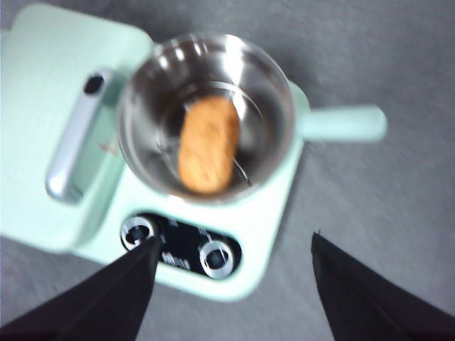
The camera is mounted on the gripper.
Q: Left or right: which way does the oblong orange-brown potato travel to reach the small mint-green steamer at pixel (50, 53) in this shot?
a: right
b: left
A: b
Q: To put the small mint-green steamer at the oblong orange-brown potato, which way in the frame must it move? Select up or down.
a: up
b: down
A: b
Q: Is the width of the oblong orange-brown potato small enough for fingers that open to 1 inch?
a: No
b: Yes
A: a
